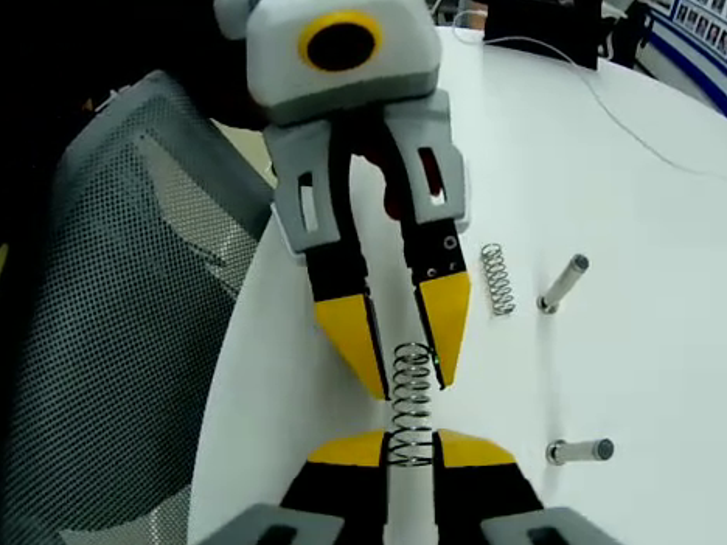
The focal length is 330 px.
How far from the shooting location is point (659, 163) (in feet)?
0.898

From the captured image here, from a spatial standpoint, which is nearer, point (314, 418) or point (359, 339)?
point (359, 339)

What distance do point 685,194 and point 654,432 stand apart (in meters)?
0.303

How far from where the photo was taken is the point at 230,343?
0.224 m

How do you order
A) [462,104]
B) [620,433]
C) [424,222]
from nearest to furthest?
[424,222], [620,433], [462,104]

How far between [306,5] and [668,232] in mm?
359

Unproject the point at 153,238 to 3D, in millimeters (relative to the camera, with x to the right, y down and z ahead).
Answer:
(-158, -25, 208)

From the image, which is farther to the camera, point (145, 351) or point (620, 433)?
point (145, 351)

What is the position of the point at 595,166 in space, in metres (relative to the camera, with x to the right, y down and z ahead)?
(0.245, -0.118, 0.275)

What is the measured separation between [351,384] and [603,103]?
51.1cm

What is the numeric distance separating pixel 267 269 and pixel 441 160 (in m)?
0.171

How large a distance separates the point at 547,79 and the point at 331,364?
0.498 meters

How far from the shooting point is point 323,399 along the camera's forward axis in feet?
0.641

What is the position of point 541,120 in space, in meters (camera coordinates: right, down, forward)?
(0.207, -0.187, 0.322)

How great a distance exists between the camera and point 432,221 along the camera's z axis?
126 millimetres

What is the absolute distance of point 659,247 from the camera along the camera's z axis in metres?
0.215

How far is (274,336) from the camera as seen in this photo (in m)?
0.222

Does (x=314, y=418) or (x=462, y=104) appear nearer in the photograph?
(x=314, y=418)

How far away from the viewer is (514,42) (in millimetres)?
440

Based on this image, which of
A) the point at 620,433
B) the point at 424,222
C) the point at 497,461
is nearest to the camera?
the point at 497,461

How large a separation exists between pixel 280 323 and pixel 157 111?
188mm

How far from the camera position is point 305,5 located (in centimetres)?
7.3

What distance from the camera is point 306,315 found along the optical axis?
22.7 centimetres
